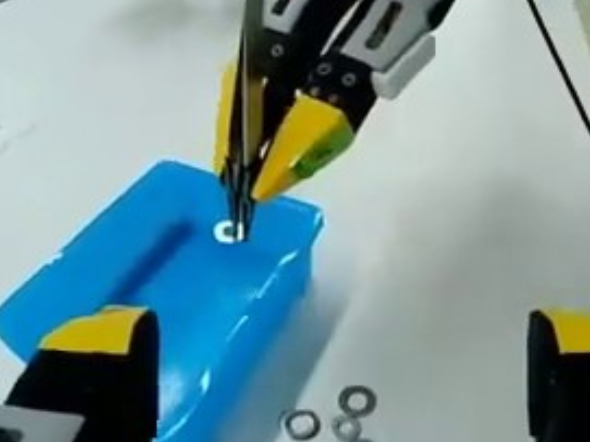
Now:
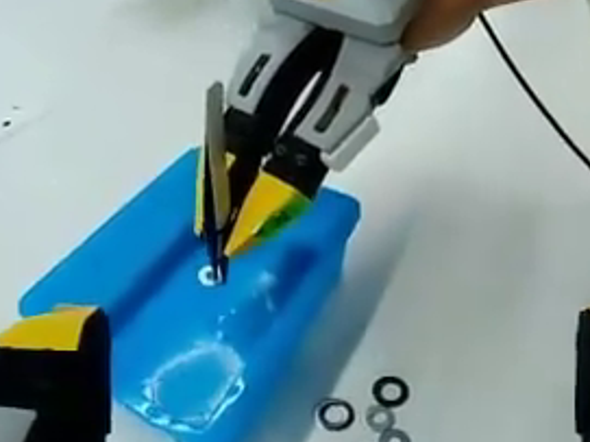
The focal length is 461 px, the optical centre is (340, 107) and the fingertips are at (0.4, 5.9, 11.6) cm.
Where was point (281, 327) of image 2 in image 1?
[249, 333]
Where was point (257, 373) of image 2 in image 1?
[224, 381]
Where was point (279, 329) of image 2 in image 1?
[247, 336]
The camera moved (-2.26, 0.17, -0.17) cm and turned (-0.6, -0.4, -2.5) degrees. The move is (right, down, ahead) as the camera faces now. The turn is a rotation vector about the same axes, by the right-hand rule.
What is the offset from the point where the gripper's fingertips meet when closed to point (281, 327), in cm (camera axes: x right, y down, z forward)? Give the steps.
Match in image 1: (249, 333)
Lens distortion: too large to triangulate
Depth by eye ≈ 19.5 cm
Right of the camera ≈ -2.7 cm
Down from the camera ≈ 10.2 cm
Offset = (right, down, depth) - fingertips = (-2.7, 10.2, 19.5) - (0.4, 5.9, 11.6) = (-3.1, 4.3, 7.9) cm
If I closed now, would that point be between the fingertips? no
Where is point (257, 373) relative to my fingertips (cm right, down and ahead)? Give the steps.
Match in image 1: (224, 381)
Lens distortion: too large to triangulate
Depth by eye ≈ 17.5 cm
Right of the camera ≈ -3.6 cm
Down from the camera ≈ 11.6 cm
Offset = (right, down, depth) - fingertips = (-3.6, 11.6, 17.5) - (0.4, 5.9, 11.6) = (-4.0, 5.7, 5.9) cm
If I closed now, would that point be between the fingertips? no
